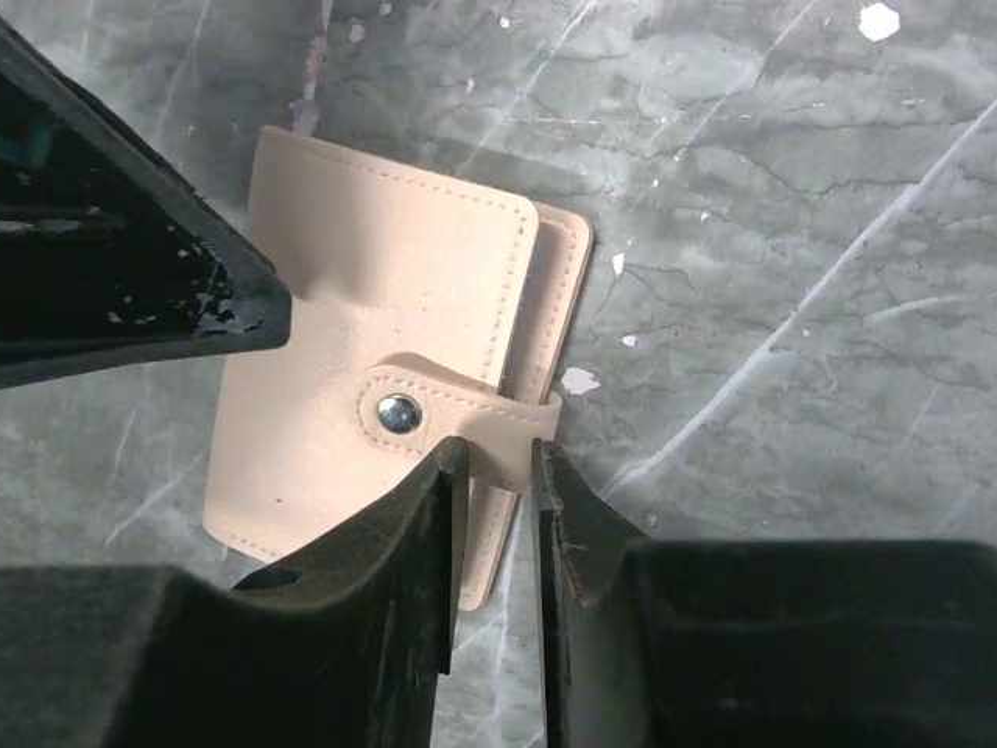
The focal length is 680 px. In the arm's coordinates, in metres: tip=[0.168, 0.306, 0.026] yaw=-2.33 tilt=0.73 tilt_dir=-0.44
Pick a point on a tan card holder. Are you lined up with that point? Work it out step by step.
Tan card holder: at (429, 264)
Spot straight below the gripper: (509, 446)
Offset right in the picture ≈ -0.017 m
Offset up in the picture ≈ 0.042 m
Picture right, in the arm's axes = (cos(yaw), sin(yaw)) = (cos(-2.33), sin(-2.33)) = (-0.688, -0.725)
Picture up, in the arm's axes = (-sin(yaw), cos(yaw)) = (0.725, -0.688)
Move = offset right × picture right + offset up × picture up = -0.017 × (-0.688, -0.725) + 0.042 × (0.725, -0.688) = (0.042, -0.017) m
Target = tip + move = (0.168, 0.306) + (0.042, -0.017) = (0.210, 0.289) m
Distance to move = √(0.042² + (-0.017)²) = 0.045 m
Lined up (within 0.02 m)? 0.045 ≥ 0.02, so no
